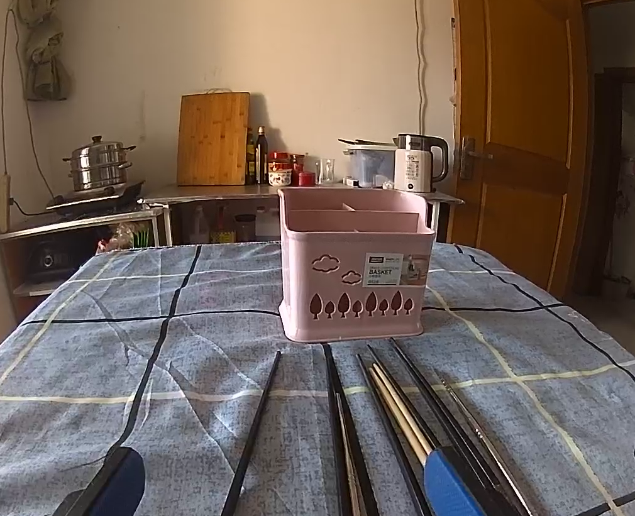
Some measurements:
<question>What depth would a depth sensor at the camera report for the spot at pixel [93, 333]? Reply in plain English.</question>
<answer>The spot at pixel [93, 333] has a depth from the camera of 0.36 m.</answer>
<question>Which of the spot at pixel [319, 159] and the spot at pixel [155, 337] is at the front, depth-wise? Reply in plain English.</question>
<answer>Comparing the spot at pixel [319, 159] with the spot at pixel [155, 337], the nearer to the camera is the spot at pixel [155, 337].</answer>
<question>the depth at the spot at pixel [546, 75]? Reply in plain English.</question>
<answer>The range from the camera to the spot at pixel [546, 75] is 1.44 m.</answer>
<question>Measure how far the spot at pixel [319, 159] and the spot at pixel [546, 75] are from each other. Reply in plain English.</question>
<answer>The direct distance between the spot at pixel [319, 159] and the spot at pixel [546, 75] works out to 1.19 m.</answer>
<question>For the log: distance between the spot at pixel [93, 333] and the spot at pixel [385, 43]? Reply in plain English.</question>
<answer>Between the spot at pixel [93, 333] and the spot at pixel [385, 43], the distance is 1.84 m.</answer>
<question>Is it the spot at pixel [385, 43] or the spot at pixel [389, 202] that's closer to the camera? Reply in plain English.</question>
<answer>In the comparison between the spot at pixel [385, 43] and the spot at pixel [389, 202], the closer to the camera is the spot at pixel [389, 202].</answer>
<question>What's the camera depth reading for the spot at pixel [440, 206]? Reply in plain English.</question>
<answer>The range from the camera to the spot at pixel [440, 206] is 1.59 m.</answer>
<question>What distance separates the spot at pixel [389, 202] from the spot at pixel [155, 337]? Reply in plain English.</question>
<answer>Between the spot at pixel [389, 202] and the spot at pixel [155, 337], the distance is 0.30 m.</answer>
